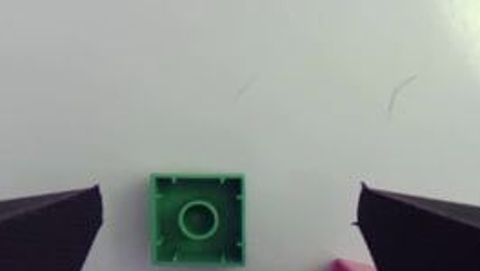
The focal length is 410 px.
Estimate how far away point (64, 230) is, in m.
0.087
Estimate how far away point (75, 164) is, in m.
0.156
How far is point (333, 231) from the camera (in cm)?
15.1
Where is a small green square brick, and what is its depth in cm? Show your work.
Position in the image: (195, 200)
Edges: (151, 219), (242, 219)
Apparent size = 242 - 151 = 91 px
Actual size ≈ 3.1 cm
Distance from the camera = focal length × actual size / apparent size = 410 × 3.1 / 91 = 14.0 cm
